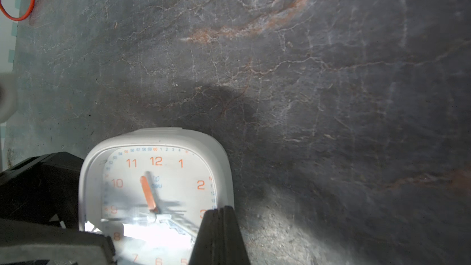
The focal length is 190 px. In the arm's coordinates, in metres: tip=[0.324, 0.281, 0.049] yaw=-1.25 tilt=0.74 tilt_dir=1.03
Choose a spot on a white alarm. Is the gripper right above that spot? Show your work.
White alarm: at (157, 175)
Where the gripper would land: (249, 200)
Error right in the picture ≈ -0.047 m
Error up in the picture ≈ 0.018 m
Picture right, in the arm's axes = (cos(yaw), sin(yaw)) = (cos(-1.25), sin(-1.25)) = (0.315, -0.949)
Picture up, in the arm's axes = (-sin(yaw), cos(yaw)) = (0.949, 0.315)
Move = error right × picture right + error up × picture up = -0.047 × (0.315, -0.949) + 0.018 × (0.949, 0.315) = (0.002, 0.050) m
New position = tip + move = (0.324, 0.281) + (0.002, 0.050) = (0.326, 0.331) m
Distance to move = √(0.002² + 0.050²) = 0.050 m
Lined up (within 0.02 m)? 0.050 ≥ 0.02, so no
